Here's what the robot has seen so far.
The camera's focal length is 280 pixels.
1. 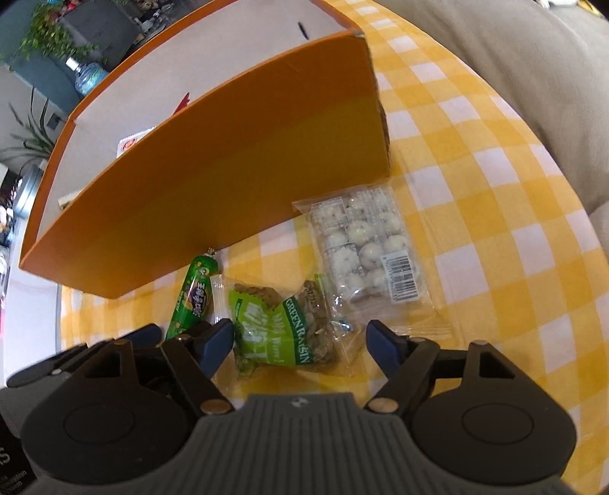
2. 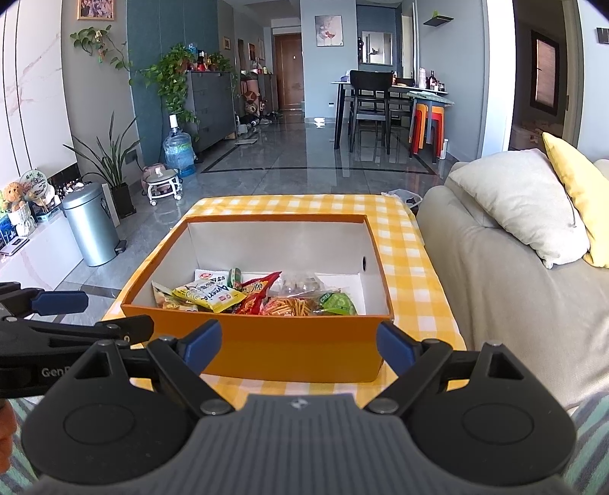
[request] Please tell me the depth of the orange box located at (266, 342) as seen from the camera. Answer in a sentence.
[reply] The distance between the lens and the orange box located at (266, 342) is 27.3 cm.
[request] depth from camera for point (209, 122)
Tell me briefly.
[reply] Point (209, 122) is at a depth of 277.6 cm.
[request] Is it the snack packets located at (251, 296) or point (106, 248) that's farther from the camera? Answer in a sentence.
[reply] Measured from the camera, the farther of the snack packets located at (251, 296) and point (106, 248) is point (106, 248).
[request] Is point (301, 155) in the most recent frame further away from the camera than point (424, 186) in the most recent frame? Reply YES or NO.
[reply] YES
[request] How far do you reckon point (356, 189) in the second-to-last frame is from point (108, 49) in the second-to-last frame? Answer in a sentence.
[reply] Measured point to point, point (356, 189) in the second-to-last frame and point (108, 49) in the second-to-last frame are 301.2 cm apart.
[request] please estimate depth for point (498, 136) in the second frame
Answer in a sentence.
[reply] In camera coordinates, point (498, 136) in the second frame has a depth of 173.0 cm.
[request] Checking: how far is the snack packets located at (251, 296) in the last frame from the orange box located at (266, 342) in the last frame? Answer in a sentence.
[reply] The distance separating the snack packets located at (251, 296) in the last frame and the orange box located at (266, 342) in the last frame is roughly 12.2 cm.
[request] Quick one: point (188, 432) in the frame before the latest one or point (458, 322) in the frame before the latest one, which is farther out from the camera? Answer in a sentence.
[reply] Comparing how far point (458, 322) in the frame before the latest one and point (188, 432) in the frame before the latest one are from the camera, the farther is point (458, 322) in the frame before the latest one.
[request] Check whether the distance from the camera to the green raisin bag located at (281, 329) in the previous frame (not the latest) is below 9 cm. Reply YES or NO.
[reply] NO
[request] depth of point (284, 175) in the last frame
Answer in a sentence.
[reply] Point (284, 175) in the last frame sits 221.6 cm from the camera.
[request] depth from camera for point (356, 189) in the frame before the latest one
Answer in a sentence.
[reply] The depth of point (356, 189) in the frame before the latest one is 17.6 cm.
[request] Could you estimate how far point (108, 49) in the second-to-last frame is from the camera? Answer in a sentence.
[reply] The camera depth at point (108, 49) in the second-to-last frame is 165.2 cm.
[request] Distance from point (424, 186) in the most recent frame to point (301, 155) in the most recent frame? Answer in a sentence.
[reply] Going straight from point (301, 155) in the most recent frame to point (424, 186) in the most recent frame covers 127.3 cm.
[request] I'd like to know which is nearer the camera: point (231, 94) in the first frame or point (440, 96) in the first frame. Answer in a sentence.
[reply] Of point (231, 94) in the first frame and point (440, 96) in the first frame, the lower depth value goes to point (231, 94) in the first frame.
